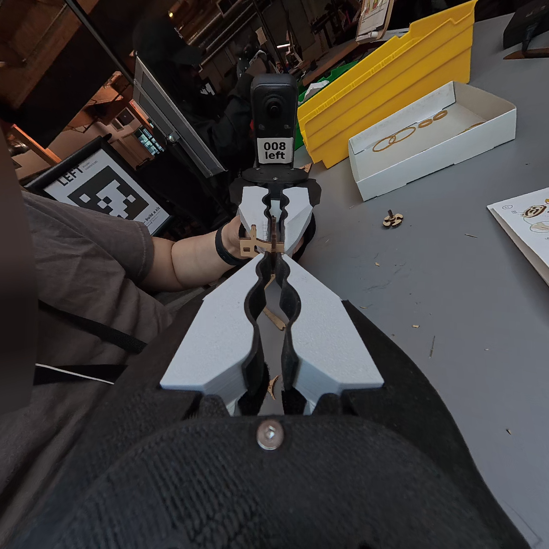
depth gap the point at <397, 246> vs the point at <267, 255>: 123mm
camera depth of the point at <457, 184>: 262mm
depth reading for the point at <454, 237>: 221mm
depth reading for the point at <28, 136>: 4368mm
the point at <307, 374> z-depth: 68mm
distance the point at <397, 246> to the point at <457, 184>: 103mm
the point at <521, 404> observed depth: 129mm
